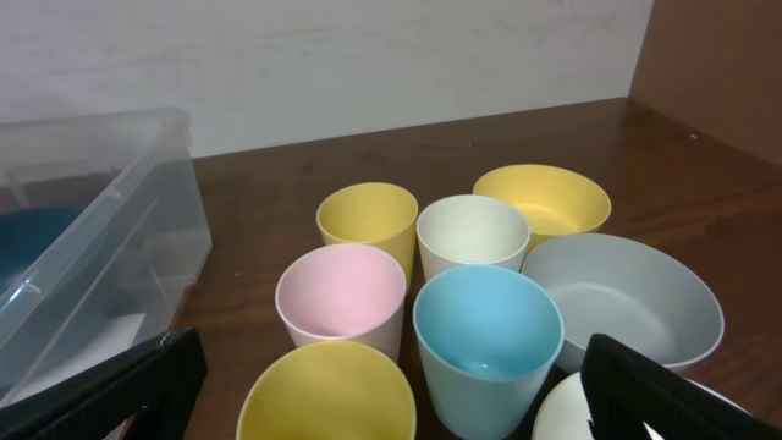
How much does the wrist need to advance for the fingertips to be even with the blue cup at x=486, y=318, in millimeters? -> 131 mm.
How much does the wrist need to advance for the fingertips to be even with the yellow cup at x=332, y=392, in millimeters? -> 81 mm.
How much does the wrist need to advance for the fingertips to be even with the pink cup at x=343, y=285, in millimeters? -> 159 mm.
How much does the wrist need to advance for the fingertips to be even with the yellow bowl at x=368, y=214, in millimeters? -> 233 mm.
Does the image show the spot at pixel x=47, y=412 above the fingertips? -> No.
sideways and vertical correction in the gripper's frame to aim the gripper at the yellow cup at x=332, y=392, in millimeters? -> Left 29 mm / down 101 mm.
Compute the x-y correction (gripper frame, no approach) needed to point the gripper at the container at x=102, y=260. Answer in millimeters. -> Left 172 mm / down 50 mm.
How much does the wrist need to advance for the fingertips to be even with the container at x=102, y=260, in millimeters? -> 131 mm.
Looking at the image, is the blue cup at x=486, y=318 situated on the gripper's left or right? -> Right.
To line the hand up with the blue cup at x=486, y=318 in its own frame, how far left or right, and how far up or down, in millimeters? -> Right 62 mm / down 91 mm.
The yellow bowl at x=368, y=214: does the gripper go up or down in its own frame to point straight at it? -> Down.
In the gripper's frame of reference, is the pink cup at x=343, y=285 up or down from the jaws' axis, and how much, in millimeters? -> Down 85 mm.
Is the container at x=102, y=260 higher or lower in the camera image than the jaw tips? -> Higher.
